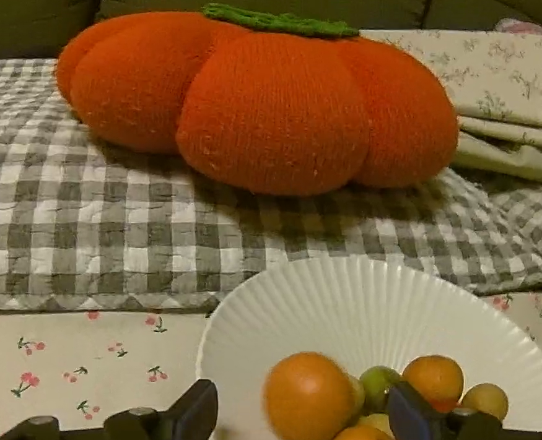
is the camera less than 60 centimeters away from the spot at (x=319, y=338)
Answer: yes
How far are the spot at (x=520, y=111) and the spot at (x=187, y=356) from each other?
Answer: ~48.1 centimeters
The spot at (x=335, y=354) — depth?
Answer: ~25.7 centimeters
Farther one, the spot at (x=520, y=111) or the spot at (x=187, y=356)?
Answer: the spot at (x=520, y=111)
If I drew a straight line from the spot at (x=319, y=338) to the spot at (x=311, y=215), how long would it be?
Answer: ~10.4 centimeters
